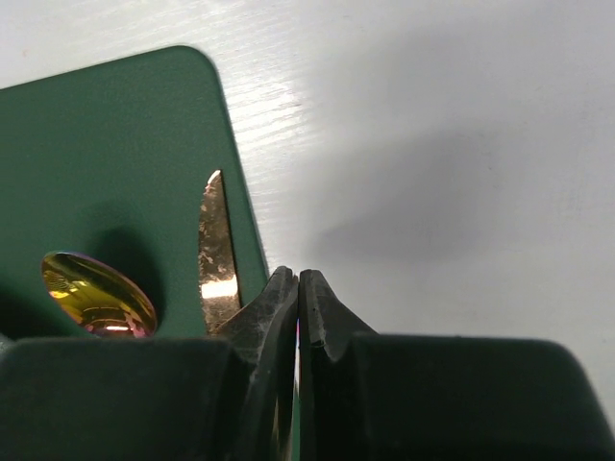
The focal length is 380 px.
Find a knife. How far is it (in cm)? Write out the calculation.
Location: (218, 260)
Opposite edges: (199, 253), (233, 249)
Size in the image = √((233 - 199)² + (253 - 249)²) = 34 px
Actual size ≈ 1.7 cm
Depth = focal length × actual size / size in the image = 380 × 1.7 / 34 = 19.0 cm
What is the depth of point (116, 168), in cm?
17.2
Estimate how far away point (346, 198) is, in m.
0.17
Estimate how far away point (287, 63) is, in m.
0.16
